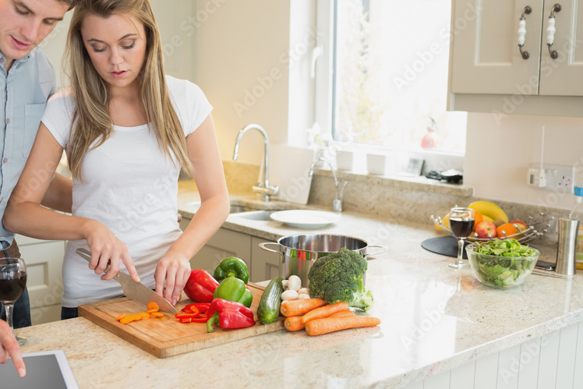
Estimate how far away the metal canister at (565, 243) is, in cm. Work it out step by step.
Opposite edges: (569, 218), (564, 275)
Actual span ≈ 16.8 cm
Span in pixels = √((569 - 564)² + (275 - 218)²) = 57 px
Focal length ≈ 670 px
Depth = focal length · actual span / span in pixels = 670 · 16.8 / 57 = 197.5 cm
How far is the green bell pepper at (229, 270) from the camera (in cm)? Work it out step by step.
Opposite edges: (213, 274), (249, 274)
Actual span ≈ 9.0 cm
Span in pixels = 249 - 213 = 36 px
Depth = focal length · actual span / span in pixels = 670 · 9.0 / 36 = 167.5 cm
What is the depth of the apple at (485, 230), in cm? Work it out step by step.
Opposite edges: (474, 230), (496, 230)
Actual span ≈ 7.4 cm
Span in pixels = 496 - 474 = 22 px
Depth = focal length · actual span / span in pixels = 670 · 7.4 / 22 = 225.4 cm
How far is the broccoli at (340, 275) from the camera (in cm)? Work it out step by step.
Opposite edges: (309, 292), (369, 292)
Actual span ≈ 13.4 cm
Span in pixels = 369 - 309 = 60 px
Depth = focal length · actual span / span in pixels = 670 · 13.4 / 60 = 149.6 cm
